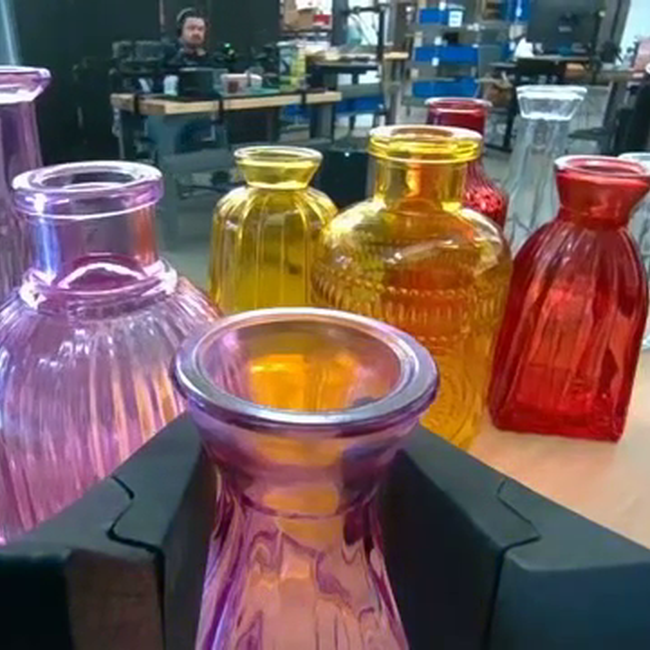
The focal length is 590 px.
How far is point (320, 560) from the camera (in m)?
0.08
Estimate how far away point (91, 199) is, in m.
0.11
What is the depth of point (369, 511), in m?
0.08
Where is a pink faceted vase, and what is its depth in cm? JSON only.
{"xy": [307, 381], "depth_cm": 10.1}
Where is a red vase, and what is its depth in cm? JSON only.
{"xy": [576, 298], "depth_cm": 23.1}
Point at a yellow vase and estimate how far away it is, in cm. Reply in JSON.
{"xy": [412, 268], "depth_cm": 17.6}
